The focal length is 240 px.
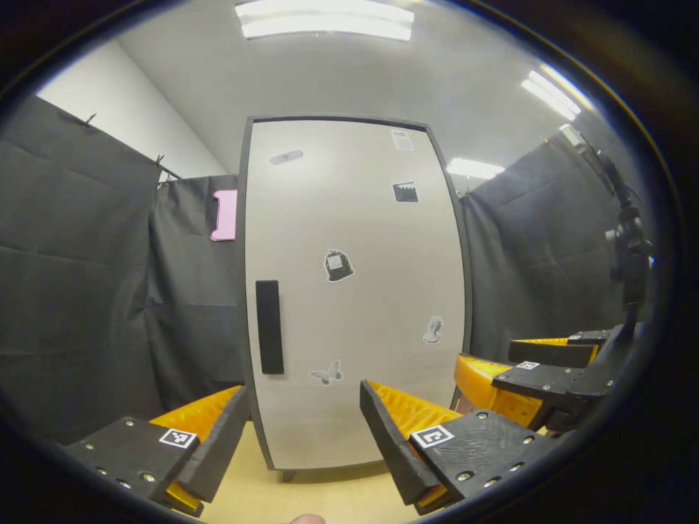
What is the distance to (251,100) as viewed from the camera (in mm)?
1611

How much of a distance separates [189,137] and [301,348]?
2.818 m

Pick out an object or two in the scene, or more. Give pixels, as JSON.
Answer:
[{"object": "pale wooden bench", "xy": [321, 495]}, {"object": "cabinet door", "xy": [350, 291]}]

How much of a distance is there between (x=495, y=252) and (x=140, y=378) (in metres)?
1.750

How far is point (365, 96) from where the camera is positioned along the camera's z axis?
1.720 metres

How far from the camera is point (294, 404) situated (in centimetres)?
20.1

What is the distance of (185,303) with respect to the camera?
85.5 centimetres

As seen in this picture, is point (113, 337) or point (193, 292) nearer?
point (113, 337)

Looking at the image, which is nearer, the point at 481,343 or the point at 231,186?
the point at 481,343

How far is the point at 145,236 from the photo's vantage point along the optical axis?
2.774ft

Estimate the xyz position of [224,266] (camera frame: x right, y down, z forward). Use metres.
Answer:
(-0.590, 0.024, 0.992)

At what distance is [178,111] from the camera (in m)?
1.434

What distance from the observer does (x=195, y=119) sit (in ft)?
5.417

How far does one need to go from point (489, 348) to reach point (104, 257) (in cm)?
162.7

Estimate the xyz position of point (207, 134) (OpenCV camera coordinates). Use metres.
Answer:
(-1.548, -1.736, 1.952)

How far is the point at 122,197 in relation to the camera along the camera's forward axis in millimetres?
667

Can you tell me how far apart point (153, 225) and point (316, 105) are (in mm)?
1973

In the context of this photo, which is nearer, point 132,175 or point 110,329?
point 110,329
